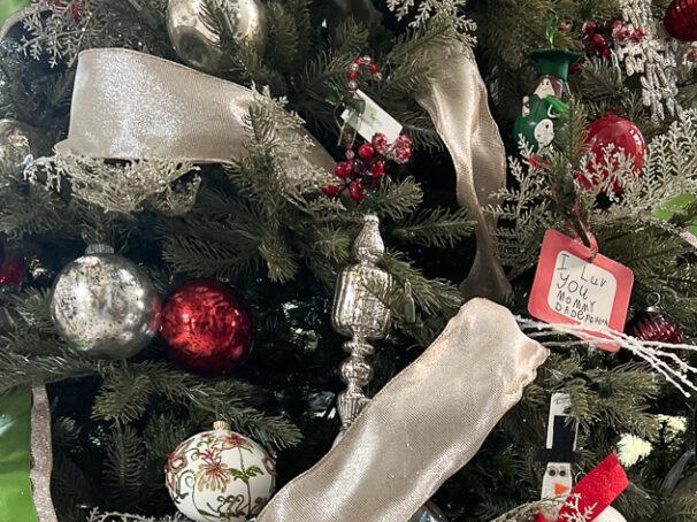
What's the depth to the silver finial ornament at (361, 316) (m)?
About 0.938 m.
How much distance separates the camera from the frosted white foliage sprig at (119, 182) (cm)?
Depth: 87.9 cm.
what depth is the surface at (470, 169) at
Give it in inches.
Roughly 39.4 in.
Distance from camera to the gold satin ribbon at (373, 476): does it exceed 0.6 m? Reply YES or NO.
YES.
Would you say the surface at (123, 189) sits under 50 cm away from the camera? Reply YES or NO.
NO.
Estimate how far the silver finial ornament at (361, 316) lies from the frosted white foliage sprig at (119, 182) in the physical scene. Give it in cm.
~17.9 cm
